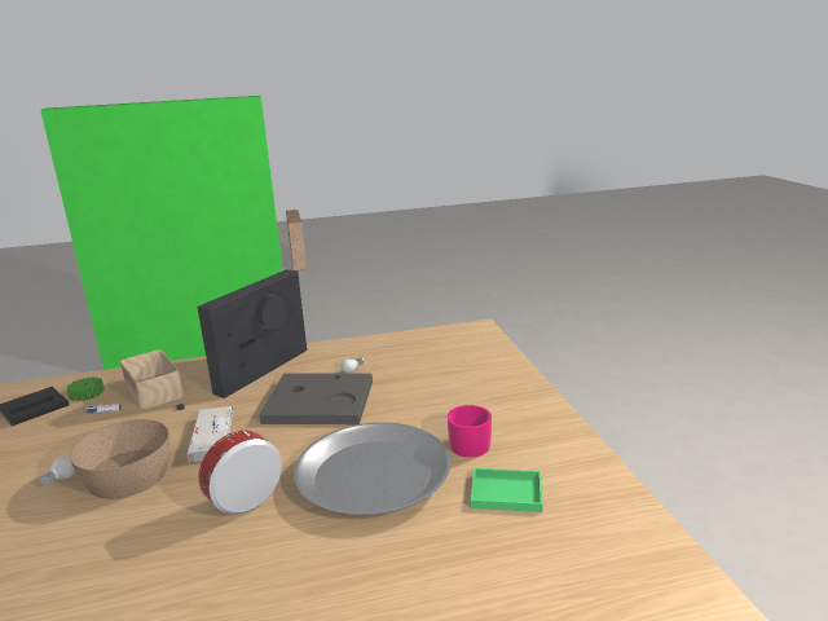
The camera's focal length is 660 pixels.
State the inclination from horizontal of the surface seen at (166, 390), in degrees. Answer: 90°
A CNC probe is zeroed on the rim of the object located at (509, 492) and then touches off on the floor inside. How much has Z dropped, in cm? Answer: 0.8 centimetres
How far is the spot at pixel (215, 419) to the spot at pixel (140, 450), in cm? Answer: 9.8 centimetres
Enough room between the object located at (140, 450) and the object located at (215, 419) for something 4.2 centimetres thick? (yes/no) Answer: no
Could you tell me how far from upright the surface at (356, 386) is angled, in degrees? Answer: 90°
